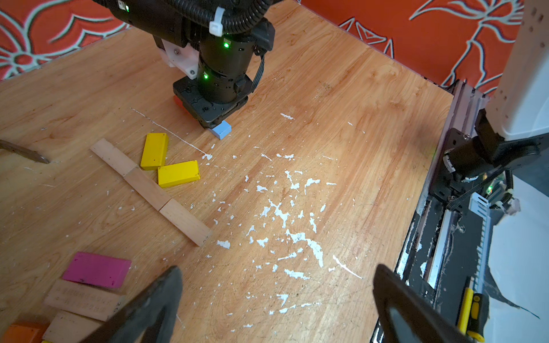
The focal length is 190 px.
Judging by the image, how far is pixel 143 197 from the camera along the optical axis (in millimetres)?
280

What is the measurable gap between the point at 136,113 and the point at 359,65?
531 millimetres

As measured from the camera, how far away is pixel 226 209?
0.300m

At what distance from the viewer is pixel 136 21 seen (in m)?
0.203

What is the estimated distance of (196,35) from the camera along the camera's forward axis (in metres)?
0.208

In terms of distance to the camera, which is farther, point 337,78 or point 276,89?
point 337,78

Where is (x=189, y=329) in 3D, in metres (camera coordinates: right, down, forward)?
(-0.107, 0.186, 0.232)

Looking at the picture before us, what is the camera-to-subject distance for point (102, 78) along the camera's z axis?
14.69 inches

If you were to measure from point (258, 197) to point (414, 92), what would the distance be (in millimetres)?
487

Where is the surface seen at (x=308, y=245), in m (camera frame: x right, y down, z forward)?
(0.048, 0.116, 0.295)

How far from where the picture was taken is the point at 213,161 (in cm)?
33.3

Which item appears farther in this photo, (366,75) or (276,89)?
(366,75)

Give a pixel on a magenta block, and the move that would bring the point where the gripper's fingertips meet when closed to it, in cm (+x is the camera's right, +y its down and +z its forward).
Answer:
(96, 270), offset (-22.0, 6.9, 13.8)

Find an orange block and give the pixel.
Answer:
[20,332]

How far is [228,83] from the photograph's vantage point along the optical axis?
0.245 m

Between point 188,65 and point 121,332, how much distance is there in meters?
0.271

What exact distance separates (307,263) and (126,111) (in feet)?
1.309

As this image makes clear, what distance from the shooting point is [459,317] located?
0.280m

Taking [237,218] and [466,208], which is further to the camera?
[466,208]
